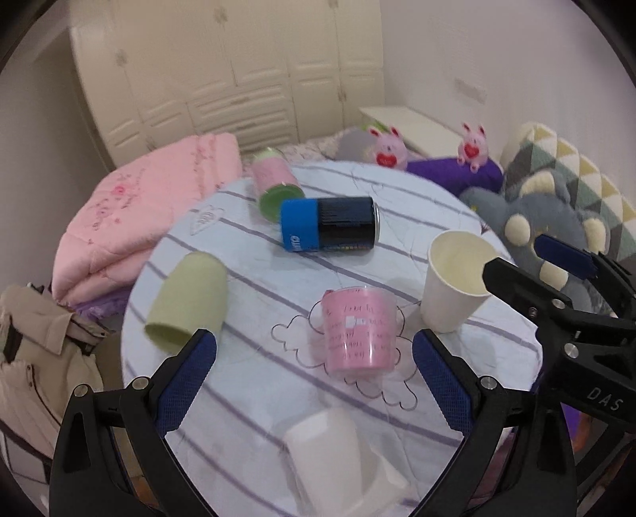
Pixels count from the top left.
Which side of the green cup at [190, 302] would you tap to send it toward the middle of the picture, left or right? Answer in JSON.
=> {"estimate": "left"}
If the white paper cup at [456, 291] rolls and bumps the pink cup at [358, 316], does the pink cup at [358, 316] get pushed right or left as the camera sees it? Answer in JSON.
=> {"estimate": "left"}
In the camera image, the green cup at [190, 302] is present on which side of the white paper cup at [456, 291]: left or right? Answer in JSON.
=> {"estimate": "left"}
